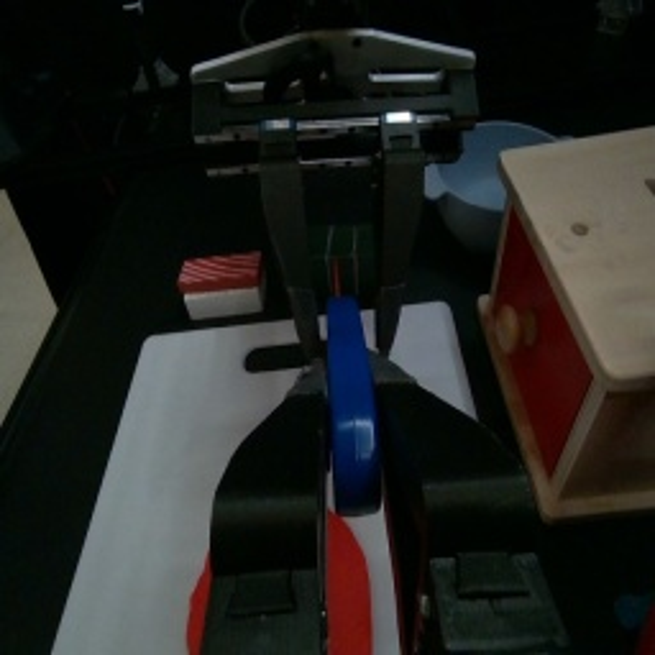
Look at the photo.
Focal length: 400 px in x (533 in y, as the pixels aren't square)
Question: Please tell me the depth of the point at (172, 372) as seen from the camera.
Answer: approx. 35.4 centimeters

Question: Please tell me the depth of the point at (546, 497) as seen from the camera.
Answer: approx. 24.8 centimeters

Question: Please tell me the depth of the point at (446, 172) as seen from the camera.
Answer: approx. 42.3 centimeters

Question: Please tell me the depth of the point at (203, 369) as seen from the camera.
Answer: approx. 35.2 centimeters

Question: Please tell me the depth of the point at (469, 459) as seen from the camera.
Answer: approx. 8.1 centimeters

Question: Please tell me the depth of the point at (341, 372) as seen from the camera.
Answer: approx. 11.4 centimeters

